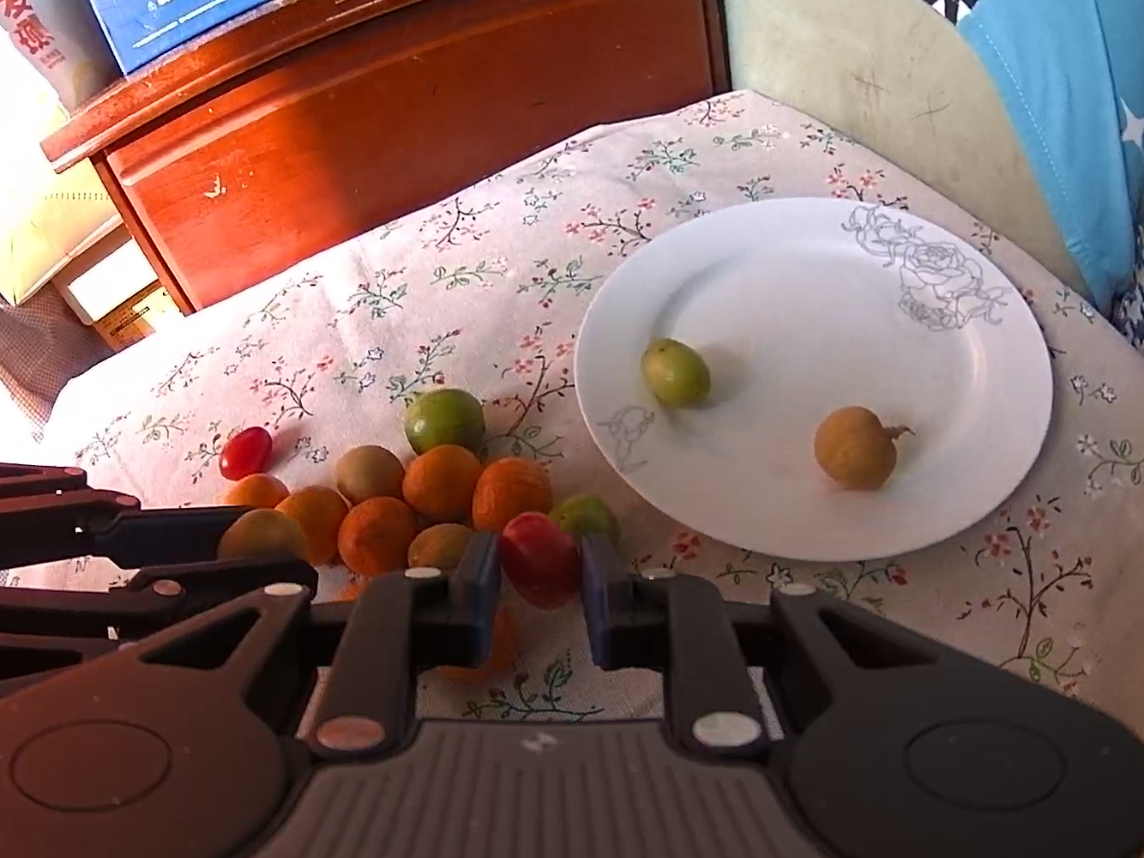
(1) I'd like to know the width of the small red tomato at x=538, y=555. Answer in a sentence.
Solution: The physical width of the small red tomato at x=538, y=555 comes out to 2 cm.
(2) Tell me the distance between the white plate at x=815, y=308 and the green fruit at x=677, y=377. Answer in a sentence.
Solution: The white plate at x=815, y=308 and the green fruit at x=677, y=377 are 8 cm apart.
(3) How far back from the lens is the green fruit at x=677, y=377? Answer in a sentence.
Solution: In camera coordinates, the green fruit at x=677, y=377 has a depth of 24 cm.
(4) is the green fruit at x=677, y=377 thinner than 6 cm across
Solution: yes
